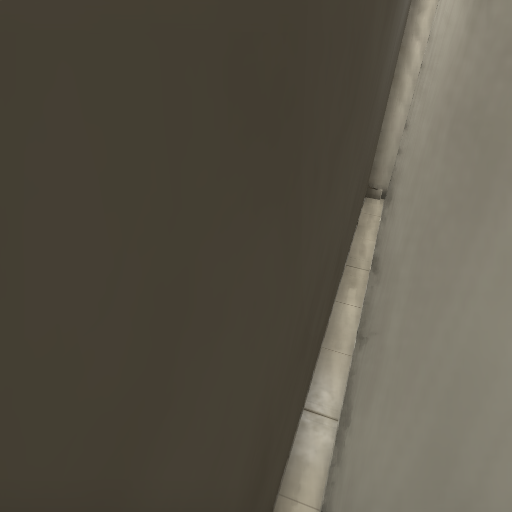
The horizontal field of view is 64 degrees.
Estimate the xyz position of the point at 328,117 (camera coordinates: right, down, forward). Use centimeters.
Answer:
(7.3, -13.9, 40.7)

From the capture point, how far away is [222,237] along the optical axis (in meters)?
0.19

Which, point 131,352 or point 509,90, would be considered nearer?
point 131,352

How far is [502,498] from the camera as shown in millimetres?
143

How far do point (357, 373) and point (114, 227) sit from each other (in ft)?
3.49

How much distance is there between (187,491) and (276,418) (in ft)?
1.37

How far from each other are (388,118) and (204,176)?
101.05 inches

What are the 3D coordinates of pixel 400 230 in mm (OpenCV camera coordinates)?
(304, -54, 854)

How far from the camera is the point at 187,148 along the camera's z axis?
0.14 meters

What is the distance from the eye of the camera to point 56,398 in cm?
10.1

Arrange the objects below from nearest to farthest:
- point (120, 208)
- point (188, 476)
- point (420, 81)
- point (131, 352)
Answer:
point (120, 208), point (131, 352), point (188, 476), point (420, 81)

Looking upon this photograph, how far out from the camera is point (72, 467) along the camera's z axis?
0.379 feet

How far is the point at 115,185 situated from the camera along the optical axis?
0.10m

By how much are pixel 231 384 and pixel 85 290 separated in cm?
19.8

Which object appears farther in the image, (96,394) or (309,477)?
(309,477)

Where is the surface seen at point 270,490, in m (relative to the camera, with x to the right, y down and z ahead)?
(0.032, 0.511, 0.885)

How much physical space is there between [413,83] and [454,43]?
5.893ft

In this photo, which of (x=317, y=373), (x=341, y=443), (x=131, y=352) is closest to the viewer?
(x=131, y=352)

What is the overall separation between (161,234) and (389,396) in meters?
0.40

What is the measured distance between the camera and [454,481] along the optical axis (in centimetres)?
19.2

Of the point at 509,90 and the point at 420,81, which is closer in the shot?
the point at 509,90

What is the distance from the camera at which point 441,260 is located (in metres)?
0.35

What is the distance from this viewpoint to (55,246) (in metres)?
0.09
